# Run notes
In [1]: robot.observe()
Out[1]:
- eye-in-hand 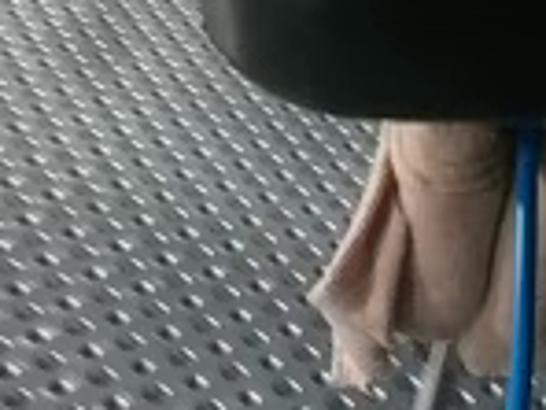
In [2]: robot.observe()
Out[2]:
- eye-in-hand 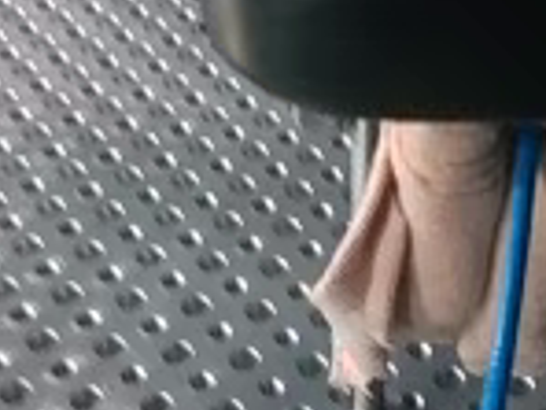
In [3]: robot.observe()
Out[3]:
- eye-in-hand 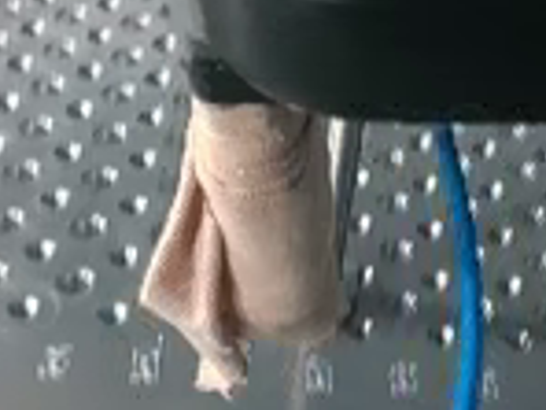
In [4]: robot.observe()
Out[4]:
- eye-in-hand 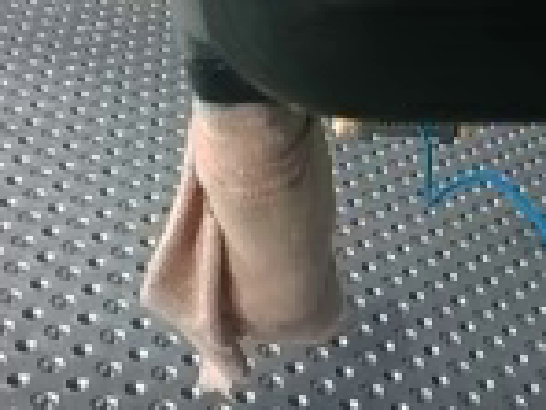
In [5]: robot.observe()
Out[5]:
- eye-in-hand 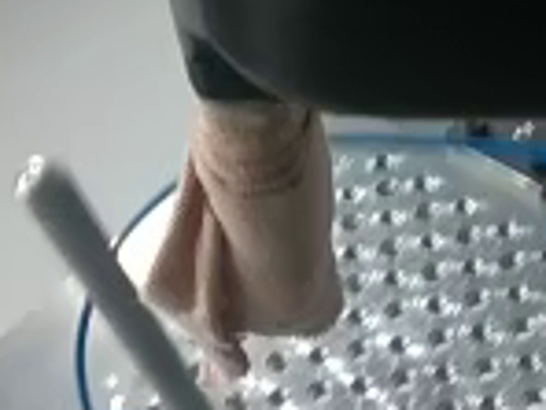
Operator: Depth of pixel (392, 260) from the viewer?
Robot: Around 40.3 cm.
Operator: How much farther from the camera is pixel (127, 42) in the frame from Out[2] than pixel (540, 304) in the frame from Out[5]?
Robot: 9.4 cm.
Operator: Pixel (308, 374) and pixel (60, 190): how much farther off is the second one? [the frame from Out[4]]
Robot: Around 9.1 cm.
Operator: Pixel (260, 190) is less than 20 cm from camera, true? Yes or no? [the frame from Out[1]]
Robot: No.
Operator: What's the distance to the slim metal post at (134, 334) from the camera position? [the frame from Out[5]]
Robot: Around 28.4 cm.
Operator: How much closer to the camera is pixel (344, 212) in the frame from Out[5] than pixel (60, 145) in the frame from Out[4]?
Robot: 14.3 cm.
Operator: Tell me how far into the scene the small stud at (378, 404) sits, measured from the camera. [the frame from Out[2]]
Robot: Around 29.9 cm.
